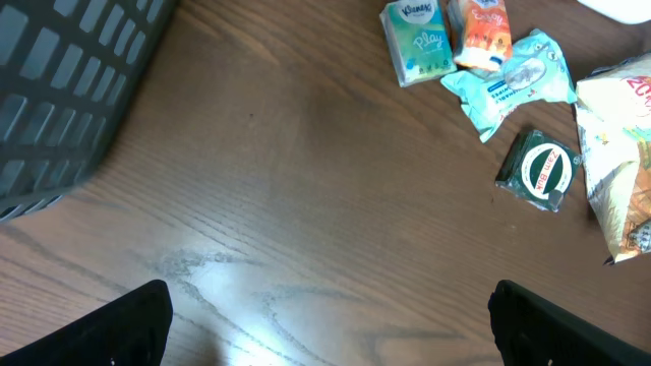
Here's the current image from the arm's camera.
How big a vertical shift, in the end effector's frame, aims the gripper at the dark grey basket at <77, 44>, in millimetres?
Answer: 62mm up
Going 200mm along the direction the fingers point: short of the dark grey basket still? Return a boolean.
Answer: false
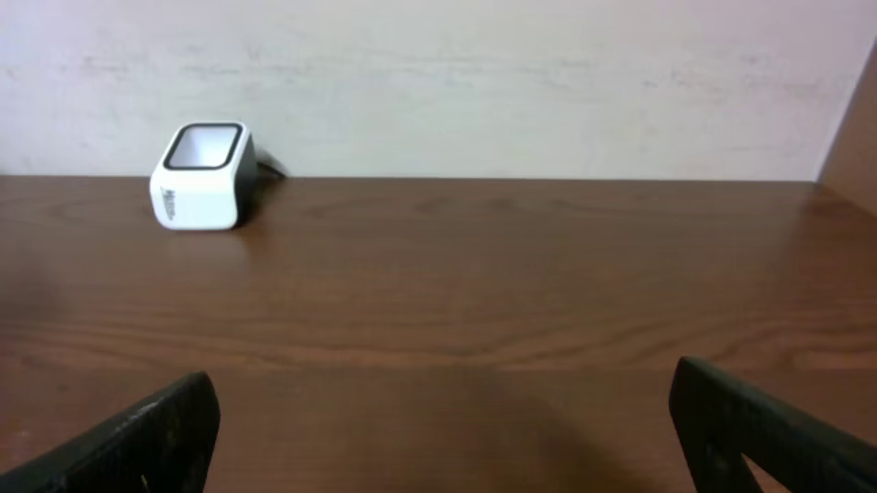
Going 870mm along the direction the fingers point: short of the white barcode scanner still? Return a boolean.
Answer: false
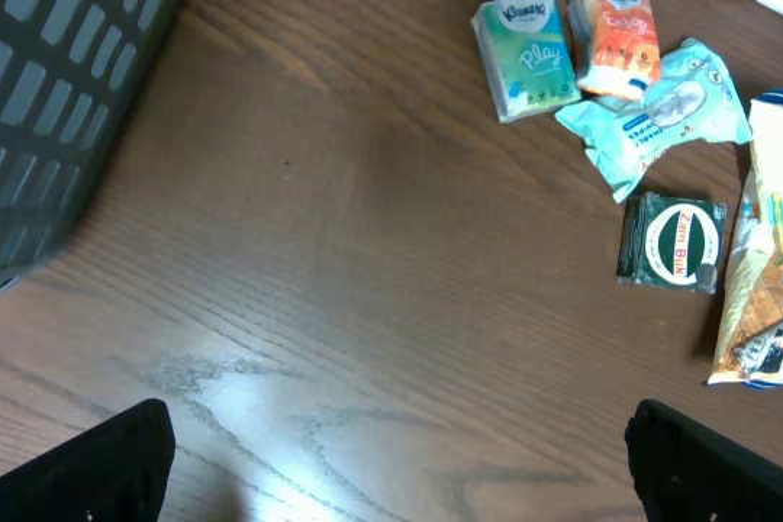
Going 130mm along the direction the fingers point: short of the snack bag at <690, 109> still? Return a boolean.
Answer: true
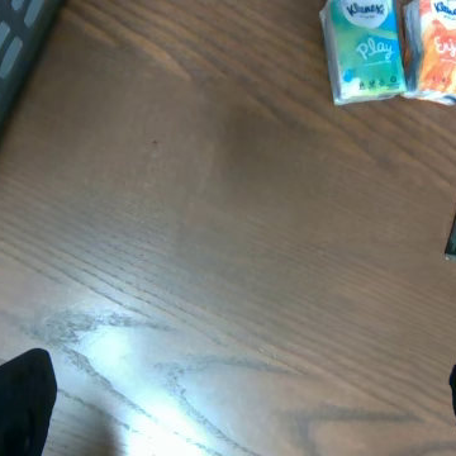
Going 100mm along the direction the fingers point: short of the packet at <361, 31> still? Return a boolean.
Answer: true
